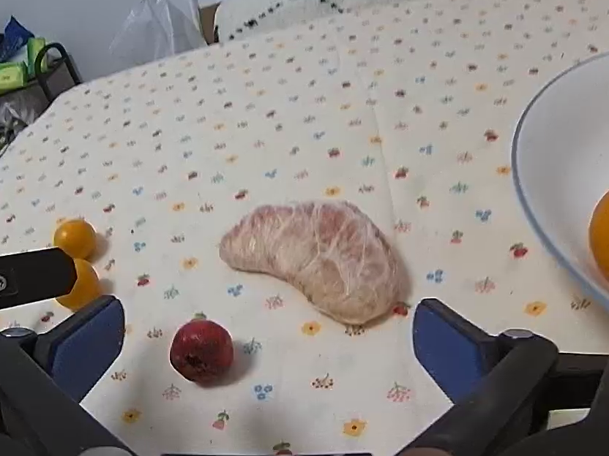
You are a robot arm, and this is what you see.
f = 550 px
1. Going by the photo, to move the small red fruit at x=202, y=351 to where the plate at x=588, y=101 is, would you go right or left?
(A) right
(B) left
(A) right
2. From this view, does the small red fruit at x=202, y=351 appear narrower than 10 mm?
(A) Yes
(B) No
(B) No
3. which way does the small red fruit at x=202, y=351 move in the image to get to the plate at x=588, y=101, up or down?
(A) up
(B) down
(A) up
